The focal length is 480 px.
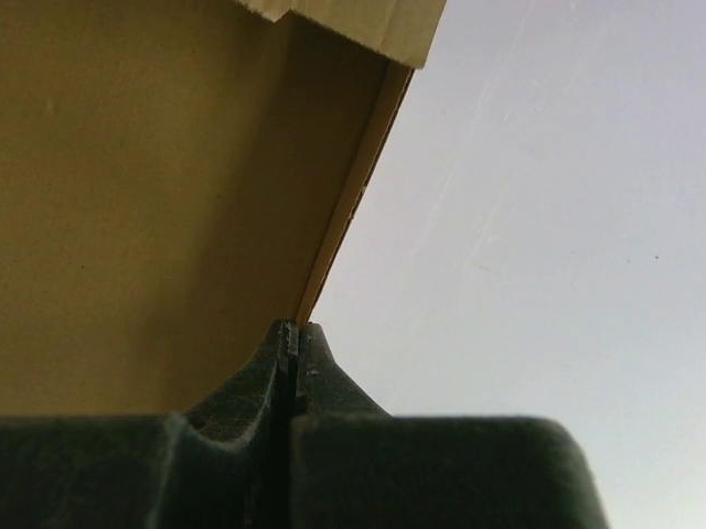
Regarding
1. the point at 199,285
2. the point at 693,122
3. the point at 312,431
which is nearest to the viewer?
the point at 312,431

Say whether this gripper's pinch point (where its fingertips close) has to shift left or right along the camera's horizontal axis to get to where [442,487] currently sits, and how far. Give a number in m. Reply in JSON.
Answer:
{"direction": "right", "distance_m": 0.022}

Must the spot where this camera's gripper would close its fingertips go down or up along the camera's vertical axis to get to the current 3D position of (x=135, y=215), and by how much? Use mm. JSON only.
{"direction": "up", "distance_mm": 37}

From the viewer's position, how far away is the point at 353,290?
0.628 meters

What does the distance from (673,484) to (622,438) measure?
0.083 m

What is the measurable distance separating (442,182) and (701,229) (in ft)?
0.933

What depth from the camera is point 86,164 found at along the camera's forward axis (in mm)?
158

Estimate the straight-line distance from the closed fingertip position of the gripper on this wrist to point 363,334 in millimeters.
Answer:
499

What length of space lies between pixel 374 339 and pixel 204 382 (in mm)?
468

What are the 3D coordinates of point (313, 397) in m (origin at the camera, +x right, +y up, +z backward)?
(-0.007, -0.023, -0.084)

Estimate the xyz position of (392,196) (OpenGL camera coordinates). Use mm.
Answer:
(47, 83, -594)

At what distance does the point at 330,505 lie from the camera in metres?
0.029

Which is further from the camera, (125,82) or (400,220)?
(400,220)

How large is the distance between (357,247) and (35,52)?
0.482 meters

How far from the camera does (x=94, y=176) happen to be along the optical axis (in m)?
0.160

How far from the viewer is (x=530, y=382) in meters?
0.620

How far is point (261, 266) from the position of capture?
7.13 inches

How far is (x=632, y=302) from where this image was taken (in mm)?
581

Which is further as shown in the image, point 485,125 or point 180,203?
point 485,125

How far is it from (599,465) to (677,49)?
49.2 cm

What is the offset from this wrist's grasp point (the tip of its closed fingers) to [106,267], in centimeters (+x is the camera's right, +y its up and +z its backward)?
(-7.3, 1.9, -1.9)

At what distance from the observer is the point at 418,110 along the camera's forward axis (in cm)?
56.5

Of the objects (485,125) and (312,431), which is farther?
(485,125)

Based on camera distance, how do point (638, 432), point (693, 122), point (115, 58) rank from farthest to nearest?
1. point (638, 432)
2. point (693, 122)
3. point (115, 58)

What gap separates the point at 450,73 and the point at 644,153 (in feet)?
0.756

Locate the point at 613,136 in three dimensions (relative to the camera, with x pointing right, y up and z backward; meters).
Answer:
(0.287, 0.142, -0.549)

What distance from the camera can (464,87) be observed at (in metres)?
0.555
